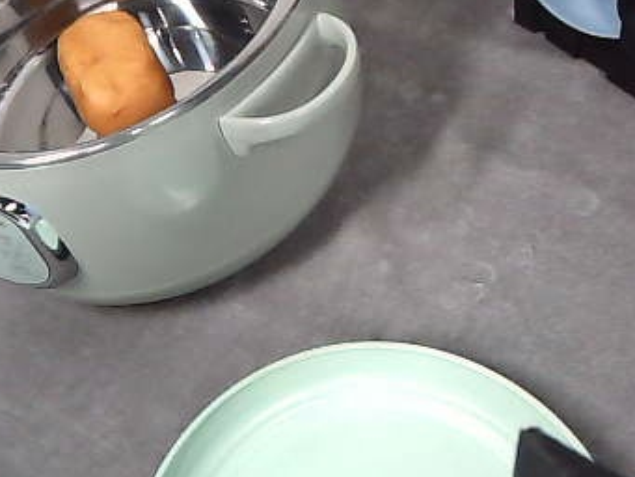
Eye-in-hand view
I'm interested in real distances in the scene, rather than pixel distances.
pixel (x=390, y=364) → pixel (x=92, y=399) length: 15.8 cm
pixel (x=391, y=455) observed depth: 37.5 cm
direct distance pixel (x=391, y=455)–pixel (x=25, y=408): 19.7 cm
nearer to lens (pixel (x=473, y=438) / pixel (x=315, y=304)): pixel (x=473, y=438)
